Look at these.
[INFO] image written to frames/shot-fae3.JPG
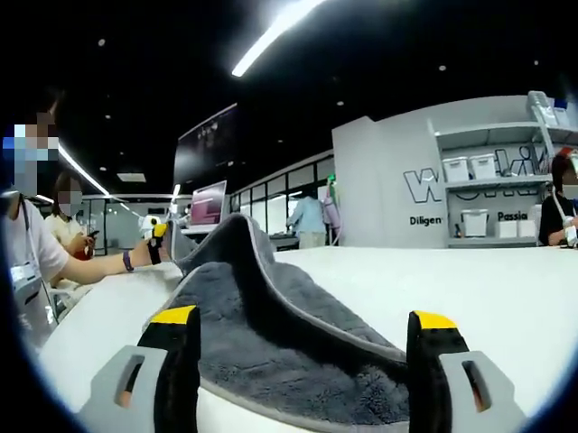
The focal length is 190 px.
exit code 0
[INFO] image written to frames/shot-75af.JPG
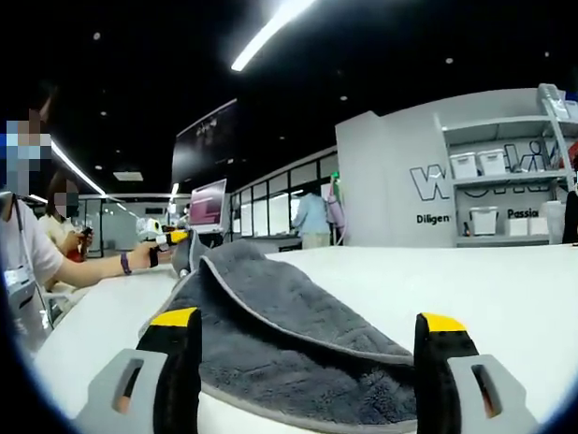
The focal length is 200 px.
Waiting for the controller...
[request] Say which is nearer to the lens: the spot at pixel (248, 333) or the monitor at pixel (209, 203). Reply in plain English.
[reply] The spot at pixel (248, 333) is closer to the camera.
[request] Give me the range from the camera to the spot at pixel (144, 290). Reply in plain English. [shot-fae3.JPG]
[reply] 29.7cm from the camera.
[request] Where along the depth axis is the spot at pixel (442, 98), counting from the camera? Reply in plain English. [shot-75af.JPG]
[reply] 176.6cm or so.
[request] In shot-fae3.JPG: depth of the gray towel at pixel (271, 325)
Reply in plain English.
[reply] 18.1cm.
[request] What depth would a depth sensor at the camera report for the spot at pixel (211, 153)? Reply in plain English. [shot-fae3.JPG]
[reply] 85.2cm or so.
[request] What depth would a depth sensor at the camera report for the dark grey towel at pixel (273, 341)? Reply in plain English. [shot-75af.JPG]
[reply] 16.2cm or so.
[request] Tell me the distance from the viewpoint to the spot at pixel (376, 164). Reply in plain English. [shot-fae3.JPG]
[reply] It's about 256.4cm away.
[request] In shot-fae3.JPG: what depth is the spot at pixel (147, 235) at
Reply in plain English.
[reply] It's about 41.5cm away.
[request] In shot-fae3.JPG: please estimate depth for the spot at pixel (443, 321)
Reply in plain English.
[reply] The camera is 7.0cm from the spot at pixel (443, 321).
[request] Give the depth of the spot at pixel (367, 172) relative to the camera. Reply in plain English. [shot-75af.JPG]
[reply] Around 266.4cm.
